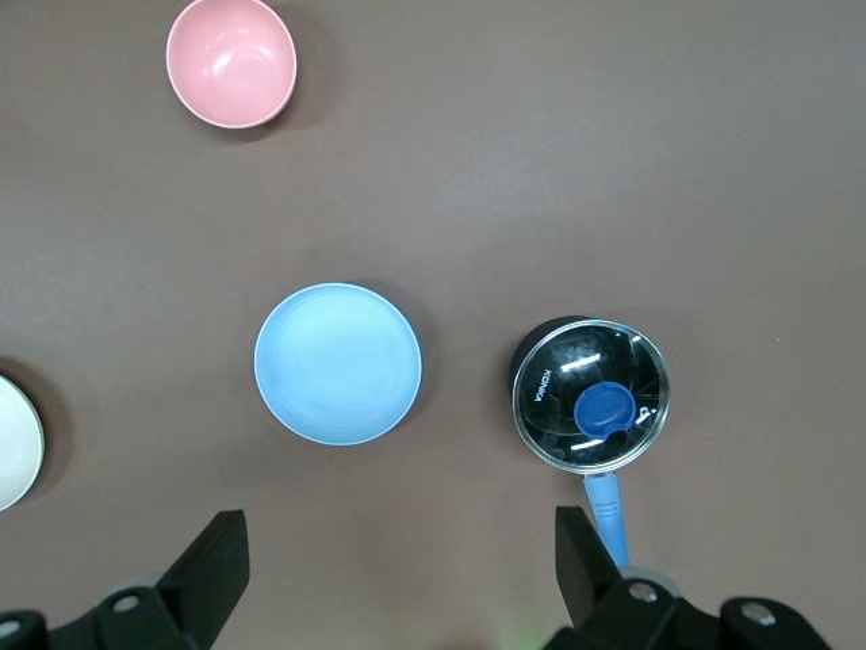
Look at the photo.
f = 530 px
> At what distance from the camera does the pink plate seen at x=230, y=50 appear?
roughly 57.9 centimeters
> Does the blue plate seen at x=338, y=352 surpass 8.3 centimeters in width? Yes or no?
yes
> how far away is the blue plate seen at x=338, y=352 from the pink plate seen at x=230, y=50
roughly 36.2 centimeters
> Could you estimate how far the blue plate seen at x=338, y=352 is from the camera?
roughly 63.7 centimeters
